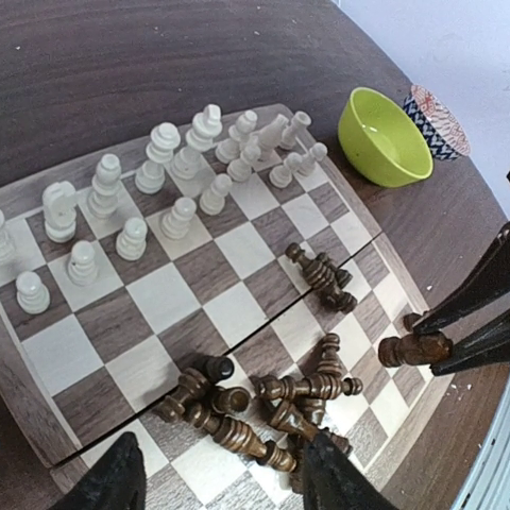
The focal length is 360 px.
To point right at the lime-green bowl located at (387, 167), the image-frame shift for the gripper is up.
The square wooden chessboard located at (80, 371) is located 0.094 m from the end effector's fingertips.
The gripper's remaining advance to be level with the lime-green bowl is 0.242 m.
For the fingers to line up with the lime-green bowl, the hand should shift 0.147 m to the right.
